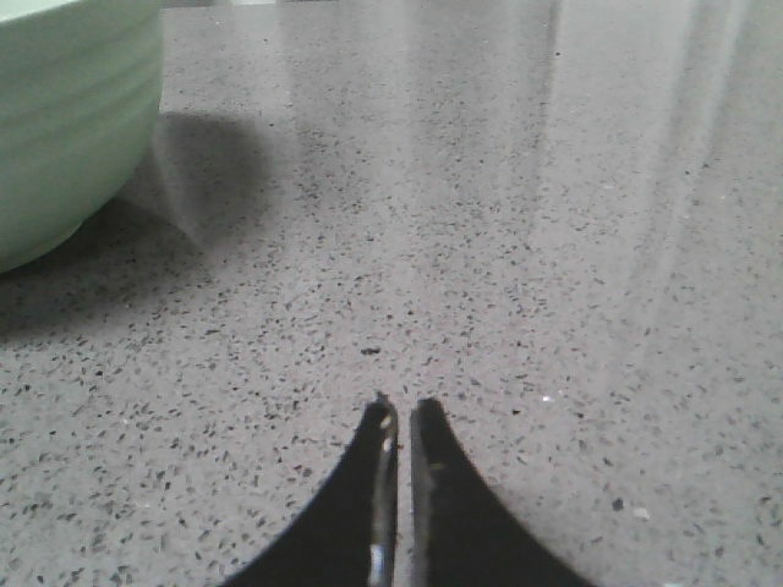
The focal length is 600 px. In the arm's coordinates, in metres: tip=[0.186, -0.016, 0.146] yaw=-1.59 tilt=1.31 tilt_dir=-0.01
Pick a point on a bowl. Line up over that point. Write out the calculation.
Bowl: at (61, 122)
Where the gripper would land: (411, 549)
Offset right in the image: about -0.098 m
Offset up in the image: about 0.103 m
Image right, in the arm's axes = (cos(yaw), sin(yaw)) = (cos(-1.59), sin(-1.59)) = (-0.019, -1.000)
Image up, in the arm's axes = (-sin(yaw), cos(yaw)) = (1.000, -0.019)
Move = offset right * image right + offset up * image up = -0.098 * (-0.019, -1.000) + 0.103 * (1.000, -0.019) = (0.105, 0.096) m
Target = tip + move = (0.186, -0.016) + (0.105, 0.096) = (0.291, 0.080) m
Distance to move = sqrt(0.105^2 + 0.096^2) = 0.142 m
Already lined up (within 0.02 m)? 0.142 >= 0.02, so no
